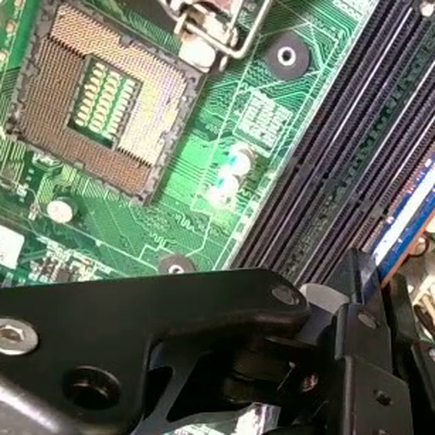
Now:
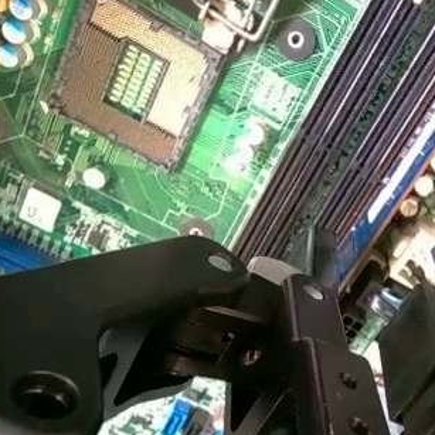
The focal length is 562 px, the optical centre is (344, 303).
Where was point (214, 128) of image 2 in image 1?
[195, 155]
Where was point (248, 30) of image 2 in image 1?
[232, 46]
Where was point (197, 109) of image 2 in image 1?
[175, 135]
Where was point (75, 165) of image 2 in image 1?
[39, 196]
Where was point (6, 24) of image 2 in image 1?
out of view
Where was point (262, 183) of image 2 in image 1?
[250, 216]
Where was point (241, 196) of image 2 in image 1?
[227, 230]
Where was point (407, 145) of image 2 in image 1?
[415, 176]
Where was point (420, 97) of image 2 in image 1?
[428, 121]
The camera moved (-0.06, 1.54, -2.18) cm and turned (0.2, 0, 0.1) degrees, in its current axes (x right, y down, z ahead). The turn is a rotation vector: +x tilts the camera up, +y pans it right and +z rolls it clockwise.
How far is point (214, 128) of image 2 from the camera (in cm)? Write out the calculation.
In image 1: (195, 155)
Lens distortion: small
With the camera's turn undone = (195, 155) rotated by (-0.2, 0, -0.1) degrees = (195, 157)
Shift in y = 157 - 128 = 29 px
Pixels from centre = 157 - 303 = -146 px
Depth = (focal length · move down - pixels from centre · move ahead) / shift = (562 · 1.54 - (-146) · (-2.18)) / 29 = (865.48 - 318.28) / 29 = 547.2 / 29 = 18.9 cm
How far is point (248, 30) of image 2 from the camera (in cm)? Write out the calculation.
In image 1: (232, 46)
Lens distortion: small
With the camera's turn undone = (232, 46) rotated by (-0.2, 0, -0.1) degrees = (232, 49)
Shift in y = 49 - 30 = 19 px
Pixels from centre = 49 - 303 = -254 px
Depth = (focal length · move down - pixels from centre · move ahead) / shift = (562 · 1.54 - (-254) · (-2.18)) / 19 = (865.48 - 553.72) / 19 = 311.76 / 19 = 16.4 cm
